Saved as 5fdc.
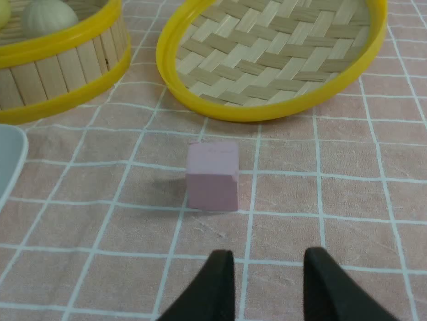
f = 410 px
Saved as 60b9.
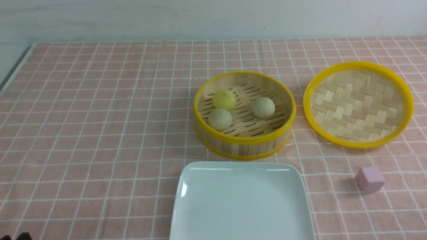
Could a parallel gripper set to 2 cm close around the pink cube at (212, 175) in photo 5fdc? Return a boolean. false
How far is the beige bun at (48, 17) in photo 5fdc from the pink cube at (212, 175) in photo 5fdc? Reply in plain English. The beige bun at (48, 17) in photo 5fdc and the pink cube at (212, 175) in photo 5fdc are 24.0 cm apart.
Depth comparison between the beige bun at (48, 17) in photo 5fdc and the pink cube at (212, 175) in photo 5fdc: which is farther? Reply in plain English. For the beige bun at (48, 17) in photo 5fdc versus the pink cube at (212, 175) in photo 5fdc, the deeper object is the beige bun.
